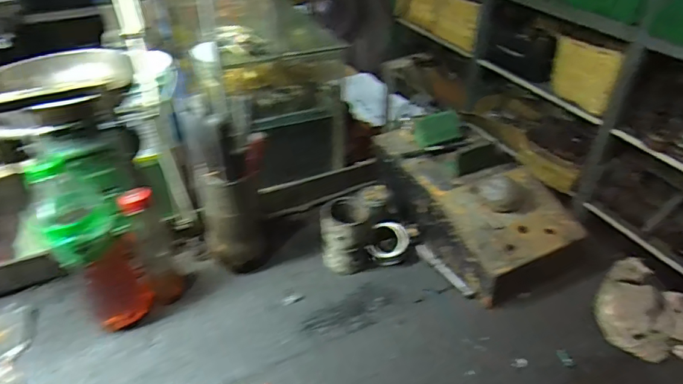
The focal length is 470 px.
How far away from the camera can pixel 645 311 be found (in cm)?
65.6

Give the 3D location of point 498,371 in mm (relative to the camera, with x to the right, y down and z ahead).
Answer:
(210, 241, 628)

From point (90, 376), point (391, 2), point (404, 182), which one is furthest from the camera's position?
point (391, 2)

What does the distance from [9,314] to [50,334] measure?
0.086m

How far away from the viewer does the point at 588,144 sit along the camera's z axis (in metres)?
1.643

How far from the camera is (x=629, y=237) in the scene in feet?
4.638

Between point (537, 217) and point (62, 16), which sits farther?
point (62, 16)

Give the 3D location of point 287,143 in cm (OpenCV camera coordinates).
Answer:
(-10.5, -9.5, 91.3)

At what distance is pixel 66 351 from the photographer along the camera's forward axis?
649 mm

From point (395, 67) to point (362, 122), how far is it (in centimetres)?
25.7

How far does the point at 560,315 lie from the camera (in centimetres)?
65.8

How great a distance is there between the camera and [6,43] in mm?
2087

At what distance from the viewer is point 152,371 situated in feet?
2.027

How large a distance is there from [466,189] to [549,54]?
1136 millimetres

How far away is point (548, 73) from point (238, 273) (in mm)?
1406

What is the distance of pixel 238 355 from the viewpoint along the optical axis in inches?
25.03

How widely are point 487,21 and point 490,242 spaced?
144.6 centimetres

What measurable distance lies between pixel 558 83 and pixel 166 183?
1.369 m

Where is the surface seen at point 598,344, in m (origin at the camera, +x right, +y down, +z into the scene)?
(0.350, 0.207, 0.638)

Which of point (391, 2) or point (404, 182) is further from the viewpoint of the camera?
point (391, 2)

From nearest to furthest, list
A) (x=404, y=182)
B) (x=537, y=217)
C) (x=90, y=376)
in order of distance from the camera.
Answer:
(x=90, y=376) < (x=537, y=217) < (x=404, y=182)

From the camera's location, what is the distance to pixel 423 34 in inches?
84.39
